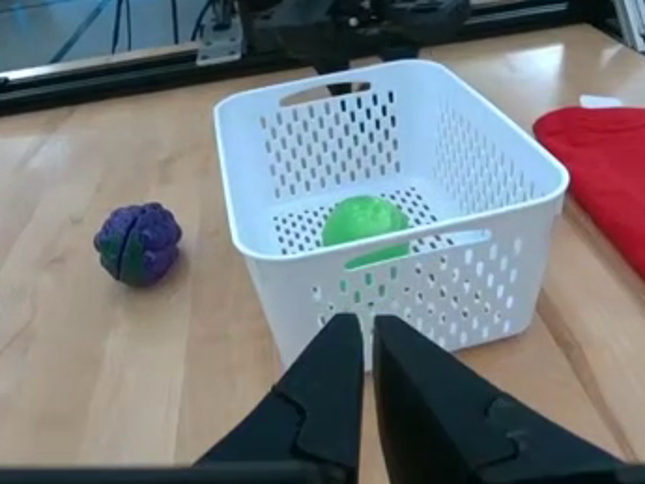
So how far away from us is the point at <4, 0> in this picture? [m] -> 4.517 metres
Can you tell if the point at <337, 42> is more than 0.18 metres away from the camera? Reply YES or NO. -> YES
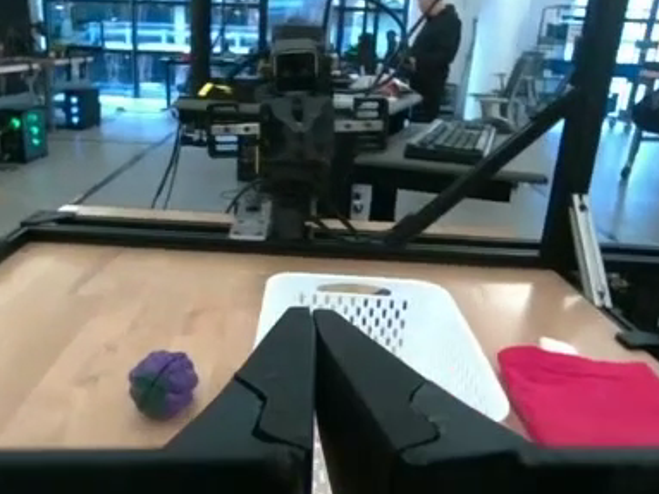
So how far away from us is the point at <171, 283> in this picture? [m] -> 0.631 metres
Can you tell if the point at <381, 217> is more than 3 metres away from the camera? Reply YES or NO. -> NO
